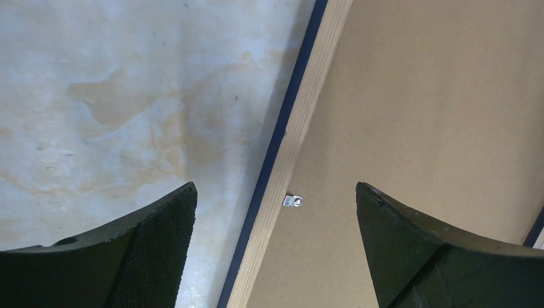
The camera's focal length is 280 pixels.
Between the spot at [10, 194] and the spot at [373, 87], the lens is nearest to the spot at [10, 194].
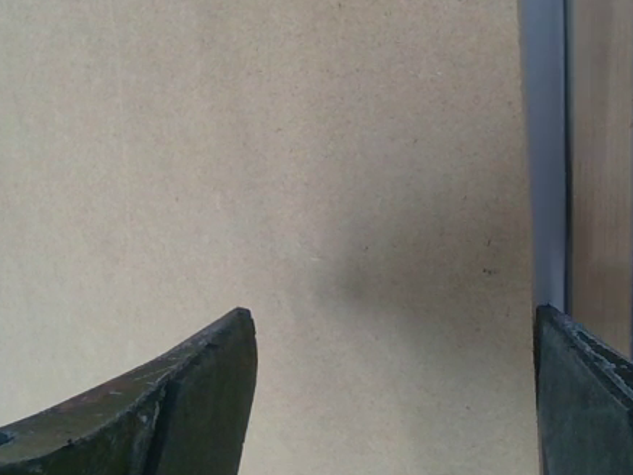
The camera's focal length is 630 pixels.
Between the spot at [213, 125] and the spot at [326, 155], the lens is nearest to the spot at [326, 155].
